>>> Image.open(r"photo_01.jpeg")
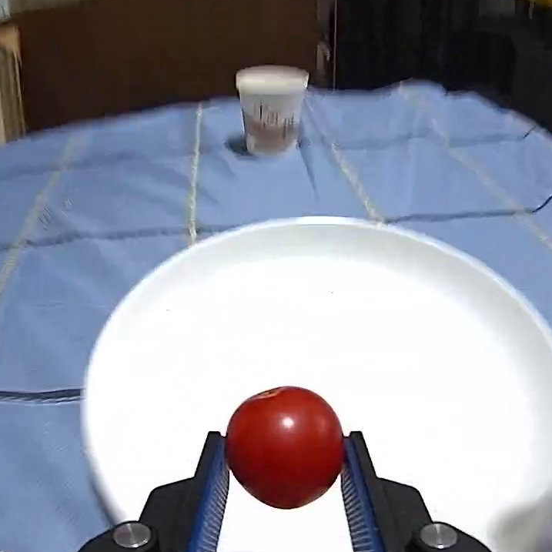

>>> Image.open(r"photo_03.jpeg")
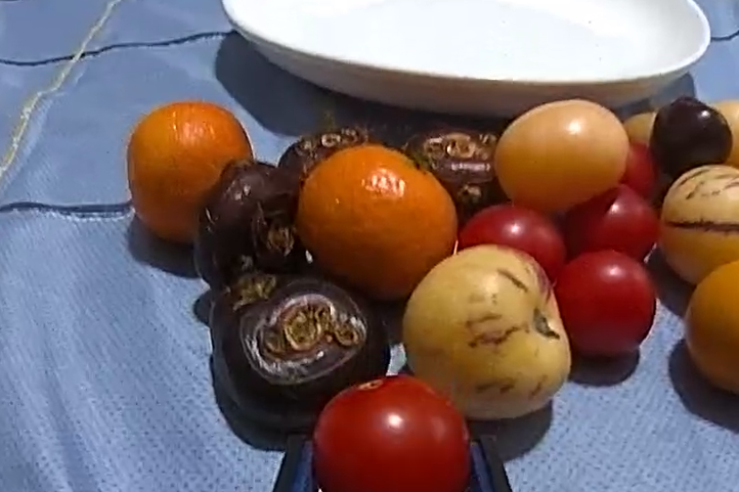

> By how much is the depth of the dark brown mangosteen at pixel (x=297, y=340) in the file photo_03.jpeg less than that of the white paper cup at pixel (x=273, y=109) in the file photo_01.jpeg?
28.0 cm
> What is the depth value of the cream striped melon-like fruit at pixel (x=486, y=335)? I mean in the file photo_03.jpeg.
13.4 cm
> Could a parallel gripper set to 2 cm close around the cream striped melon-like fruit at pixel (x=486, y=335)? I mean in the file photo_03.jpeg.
Nope
